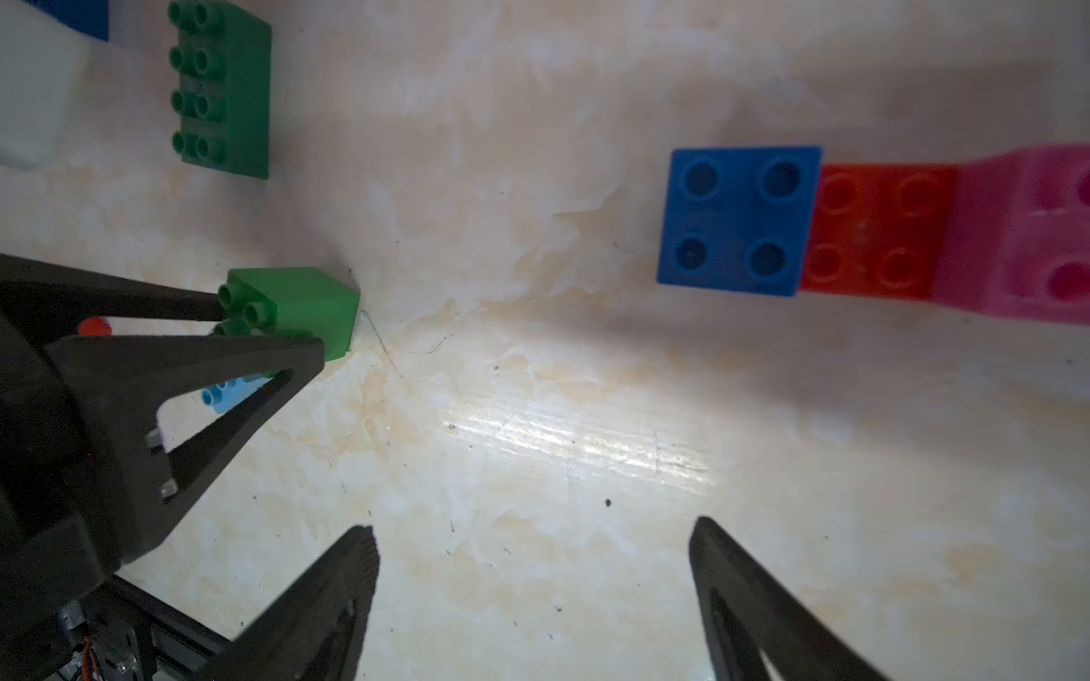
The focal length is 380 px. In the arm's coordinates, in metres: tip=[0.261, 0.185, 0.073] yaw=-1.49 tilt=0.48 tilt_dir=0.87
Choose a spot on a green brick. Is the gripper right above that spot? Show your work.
Green brick: pixel (221, 55)
Going straight down, the gripper lands at: (591, 442)
Offset right in the picture ~ -0.160 m
Offset up in the picture ~ 0.150 m
Picture right, in the arm's axes = (cos(yaw), sin(yaw)) = (cos(-1.49), sin(-1.49)) = (0.081, -0.997)
Picture up, in the arm's axes = (-sin(yaw), cos(yaw)) = (0.997, 0.081)
Move = offset right * picture right + offset up * picture up = -0.160 * (0.081, -0.997) + 0.150 * (0.997, 0.081) = (0.137, 0.172) m
Goal = tip + move = (0.261, 0.185) + (0.137, 0.172) = (0.398, 0.357) m
Length of the move = sqrt(0.137**2 + 0.172**2) = 0.220 m
Lined up (within 0.02 m)? 0.220 >= 0.02, so no
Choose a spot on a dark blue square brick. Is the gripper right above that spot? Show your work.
Dark blue square brick: pixel (740, 194)
Going straight down, the gripper lands at: (591, 442)
Offset right in the picture ~ 0.043 m
Offset up in the picture ~ 0.081 m
Picture right, in the arm's axes = (cos(yaw), sin(yaw)) = (cos(-1.49), sin(-1.49)) = (0.081, -0.997)
Picture up, in the arm's axes = (-sin(yaw), cos(yaw)) = (0.997, 0.081)
Move = offset right * picture right + offset up * picture up = 0.043 * (0.081, -0.997) + 0.081 * (0.997, 0.081) = (0.084, -0.036) m
Goal = tip + move = (0.261, 0.185) + (0.084, -0.036) = (0.345, 0.149) m
Length of the move = sqrt(0.084**2 + (-0.036)**2) = 0.091 m
Lined up (within 0.02 m)? 0.091 >= 0.02, so no
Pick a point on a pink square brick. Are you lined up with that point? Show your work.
Pink square brick: pixel (985, 253)
Going straight down, the gripper lands at: (591, 442)
Offset right in the picture ~ 0.091 m
Offset up in the picture ~ 0.068 m
Picture right, in the arm's axes = (cos(yaw), sin(yaw)) = (cos(-1.49), sin(-1.49)) = (0.081, -0.997)
Picture up, in the arm's axes = (-sin(yaw), cos(yaw)) = (0.997, 0.081)
Move = offset right * picture right + offset up * picture up = 0.091 * (0.081, -0.997) + 0.068 * (0.997, 0.081) = (0.075, -0.085) m
Goal = tip + move = (0.261, 0.185) + (0.075, -0.085) = (0.336, 0.100) m
Length of the move = sqrt(0.075**2 + (-0.085)**2) = 0.113 m
Lined up (within 0.02 m)? 0.113 >= 0.02, so no
